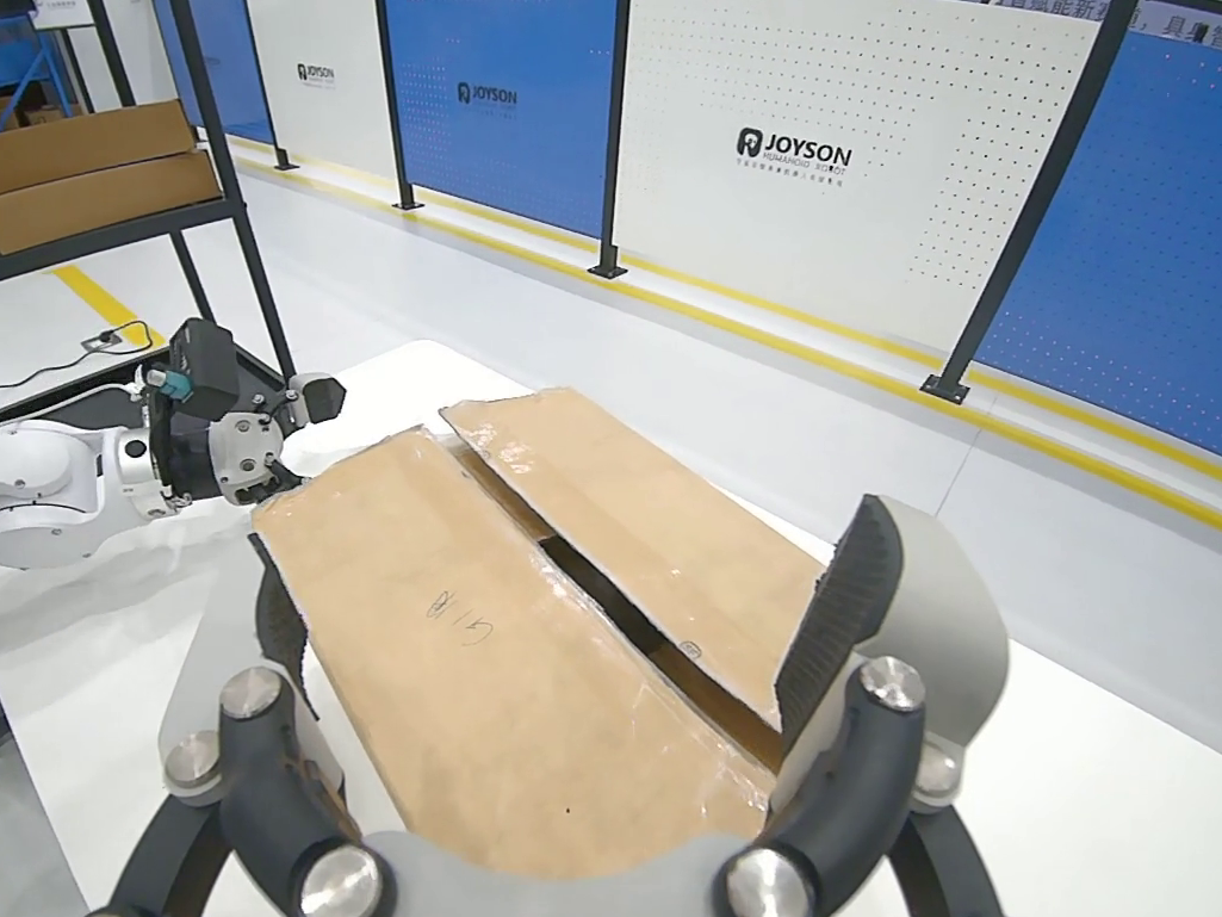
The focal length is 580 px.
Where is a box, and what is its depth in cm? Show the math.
Position in the image: (550, 630)
Edges: (363, 741), (777, 534)
Span in the image = √((777 - 363)² + (741 - 534)²) = 463 px
Real span ≈ 23.3 cm
Distance from the camera = focal length × real span / span in the image = 580 × 23.3 / 463 = 29.2 cm
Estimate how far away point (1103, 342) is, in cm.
167.2
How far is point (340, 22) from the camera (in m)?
2.768
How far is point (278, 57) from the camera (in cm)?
311.1
